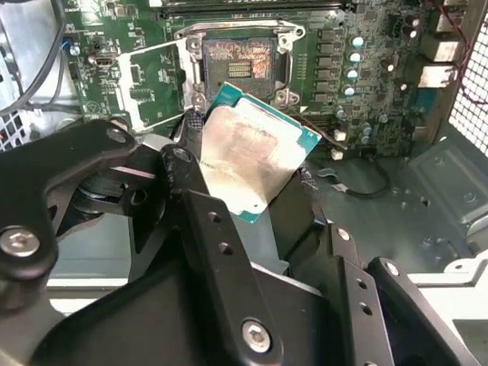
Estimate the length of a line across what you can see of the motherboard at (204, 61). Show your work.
True size ≈ 30.3 cm
Edge pixels: (69, 61), (454, 61)
Size in the image = 454 − 69 = 385 px
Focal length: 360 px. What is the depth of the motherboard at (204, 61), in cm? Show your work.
Depth = focal length × true size / size in the image = 360 × 30.3 / 385 = 28.3 cm
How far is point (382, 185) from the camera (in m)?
0.311
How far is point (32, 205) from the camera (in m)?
0.068
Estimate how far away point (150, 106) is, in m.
0.321
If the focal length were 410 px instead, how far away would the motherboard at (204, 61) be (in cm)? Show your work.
Depth = focal length × true size / size in the image = 410 × 30.3 / 385 = 32.3 cm
